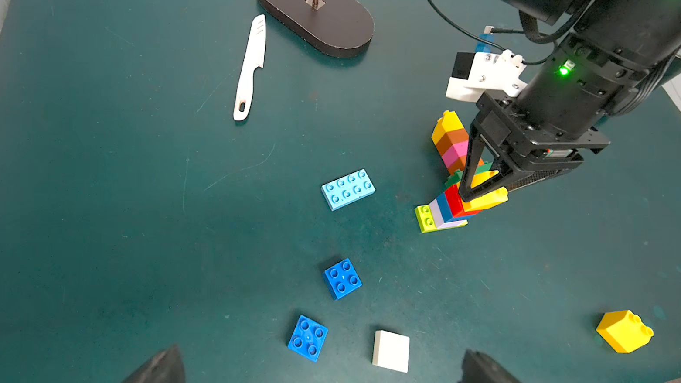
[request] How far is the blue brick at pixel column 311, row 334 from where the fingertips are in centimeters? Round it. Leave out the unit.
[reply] 22
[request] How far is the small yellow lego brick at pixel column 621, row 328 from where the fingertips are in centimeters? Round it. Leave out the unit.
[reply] 43
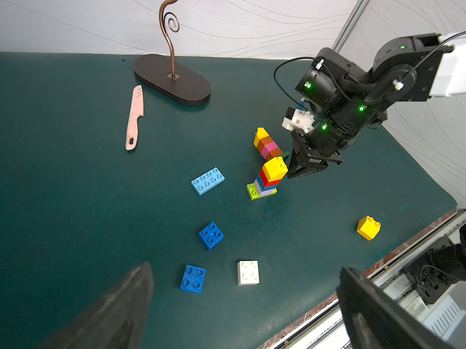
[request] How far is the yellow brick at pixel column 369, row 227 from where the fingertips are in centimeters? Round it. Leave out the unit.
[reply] 43
